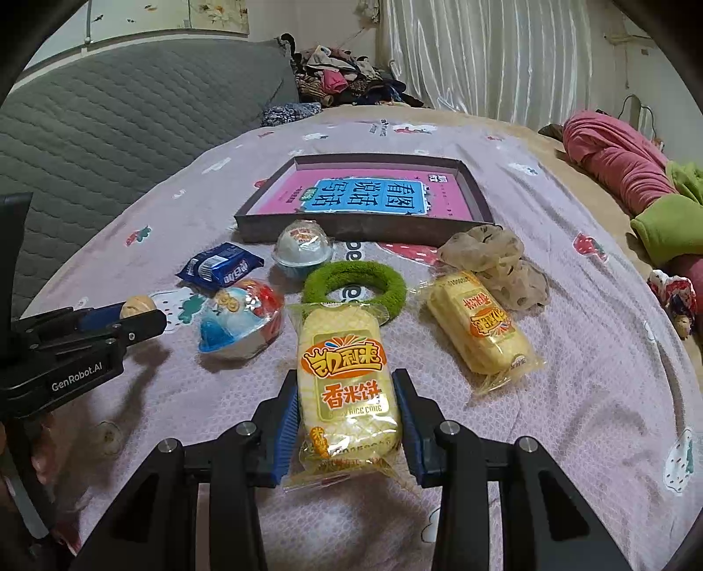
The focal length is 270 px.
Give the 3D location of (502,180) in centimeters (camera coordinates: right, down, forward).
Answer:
(27.8, -22.8, 39.1)

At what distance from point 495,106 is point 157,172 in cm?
268.0

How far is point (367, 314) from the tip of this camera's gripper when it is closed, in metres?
0.034

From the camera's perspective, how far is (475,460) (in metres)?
0.059

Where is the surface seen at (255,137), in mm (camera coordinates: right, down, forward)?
(-302, -549, 710)

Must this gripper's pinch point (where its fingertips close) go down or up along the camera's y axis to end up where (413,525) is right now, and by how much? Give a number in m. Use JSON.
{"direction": "down", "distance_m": 0.074}

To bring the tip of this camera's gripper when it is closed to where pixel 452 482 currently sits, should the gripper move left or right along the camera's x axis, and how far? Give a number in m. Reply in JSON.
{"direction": "right", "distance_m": 0.025}

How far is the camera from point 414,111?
1084 mm

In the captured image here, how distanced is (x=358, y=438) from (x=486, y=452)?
4.5cm

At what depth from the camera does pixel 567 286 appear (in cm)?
20.6

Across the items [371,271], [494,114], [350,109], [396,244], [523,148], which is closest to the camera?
[371,271]

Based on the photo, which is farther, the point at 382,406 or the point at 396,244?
the point at 396,244

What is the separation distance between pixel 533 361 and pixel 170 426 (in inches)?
9.65

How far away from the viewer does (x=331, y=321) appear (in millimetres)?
125

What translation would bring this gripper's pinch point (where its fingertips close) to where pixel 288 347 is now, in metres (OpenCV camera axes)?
(-0.044, -0.008, 0.058)

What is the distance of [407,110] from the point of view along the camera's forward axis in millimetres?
1119

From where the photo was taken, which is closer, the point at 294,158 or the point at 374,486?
the point at 374,486

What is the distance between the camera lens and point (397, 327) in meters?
0.189

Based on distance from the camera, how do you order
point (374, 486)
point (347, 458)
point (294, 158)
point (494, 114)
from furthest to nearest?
point (494, 114) > point (294, 158) > point (374, 486) > point (347, 458)

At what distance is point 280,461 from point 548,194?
0.542 metres

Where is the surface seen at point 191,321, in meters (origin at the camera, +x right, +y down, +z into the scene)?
(-0.142, 0.013, 0.215)

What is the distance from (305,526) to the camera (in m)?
0.103

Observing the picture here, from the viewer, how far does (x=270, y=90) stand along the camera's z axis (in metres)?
1.040

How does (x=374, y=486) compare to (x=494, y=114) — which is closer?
(x=374, y=486)

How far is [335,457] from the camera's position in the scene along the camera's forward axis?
3.30 inches

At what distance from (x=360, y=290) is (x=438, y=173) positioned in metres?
0.321

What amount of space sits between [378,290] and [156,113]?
0.903m
